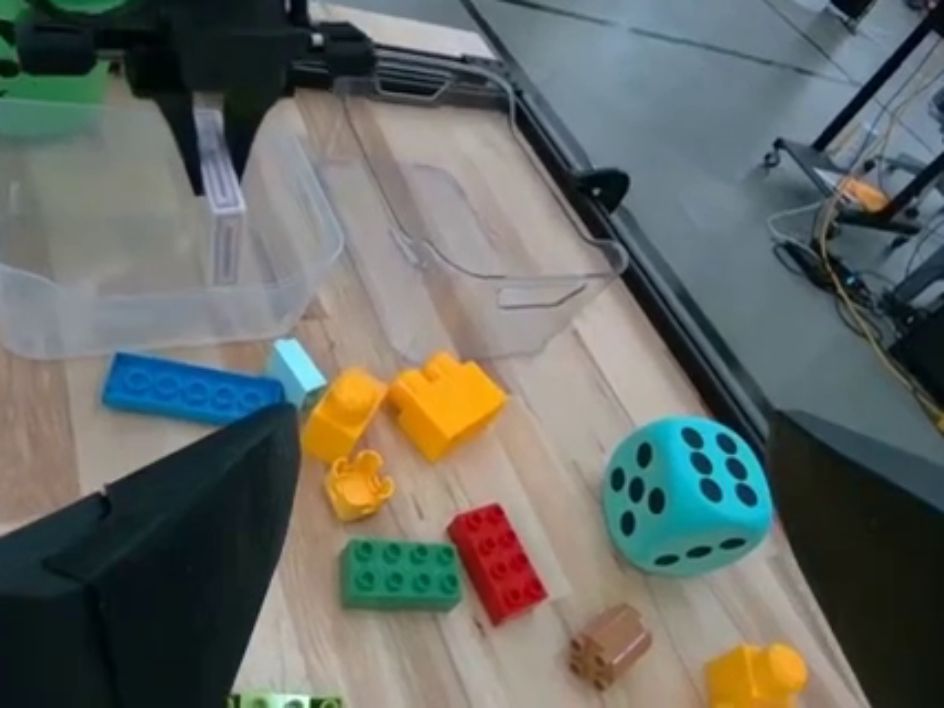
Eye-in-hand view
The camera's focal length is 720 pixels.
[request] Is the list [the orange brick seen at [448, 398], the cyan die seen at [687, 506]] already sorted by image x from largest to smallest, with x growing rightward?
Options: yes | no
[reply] no
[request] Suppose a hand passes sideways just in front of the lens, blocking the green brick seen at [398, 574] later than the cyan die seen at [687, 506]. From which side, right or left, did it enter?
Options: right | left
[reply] right
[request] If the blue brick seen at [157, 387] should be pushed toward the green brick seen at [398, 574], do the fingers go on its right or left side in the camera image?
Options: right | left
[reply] left
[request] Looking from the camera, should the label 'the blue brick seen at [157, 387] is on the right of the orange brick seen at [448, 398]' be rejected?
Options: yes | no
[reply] yes
